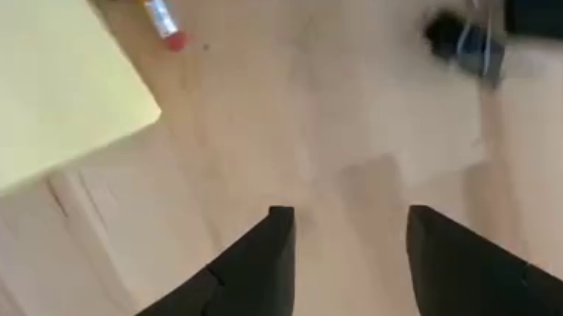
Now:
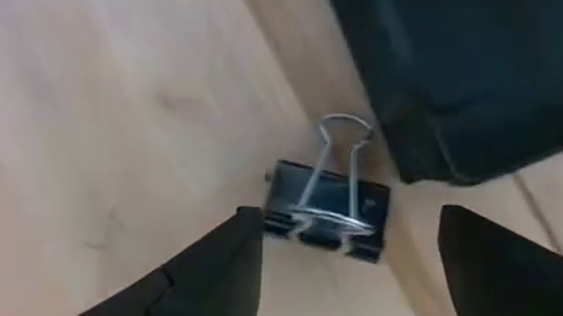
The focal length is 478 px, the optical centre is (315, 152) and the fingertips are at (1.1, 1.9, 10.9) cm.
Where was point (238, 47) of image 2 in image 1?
out of view
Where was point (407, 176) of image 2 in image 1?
[513, 26]
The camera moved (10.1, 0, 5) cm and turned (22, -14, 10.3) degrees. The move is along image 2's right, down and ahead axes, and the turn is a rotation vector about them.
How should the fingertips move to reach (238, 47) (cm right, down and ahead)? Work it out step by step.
Match in image 1: out of view, so can't triangulate
Depth ≈ 13.9 cm
Right of the camera = (x - centre x) · depth / focal length = (238 - 315) · 13.9 / 478 = -2.2 cm
Down from the camera = (y - centre y) · depth / focal length = (47 - 152) · 13.9 / 478 = -3.1 cm
Offset = (right, down, depth) - fingertips = (-2.2, -3.1, 13.9) - (1.1, 1.9, 10.9) = (-3.3, -5.0, 3.0) cm
If I closed now, would that point be between the fingertips? no
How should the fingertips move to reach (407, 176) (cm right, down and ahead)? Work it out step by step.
Match in image 1: (513, 26)
Lens distortion: small
With the camera's turn undone = (513, 26) rotated by (-22, 14, -10.3) degrees = (643, 161)
Parallax in x = 643 - 407 = 236 px
Pixels from centre = 643 - 315 = 328 px
Depth = (focal length · move right - pixels from centre · move ahead) / parallax = (478 · 10.1 - 328 · 5) / 236 = (4827.8 - 1640) / 236 = 3187.8 / 236 = 13.5 cm
Right of the camera = (x - centre x) · depth / focal length = (407 - 315) · 13.5 / 478 = 2.6 cm
Down from the camera = (y - centre y) · depth / focal length = (176 - 152) · 13.5 / 478 = 0.7 cm
Offset = (right, down, depth) - fingertips = (2.6, 0.7, 13.5) - (1.1, 1.9, 10.9) = (1.5, -1.2, 2.6) cm
If I closed now, would that point be between the fingertips? no
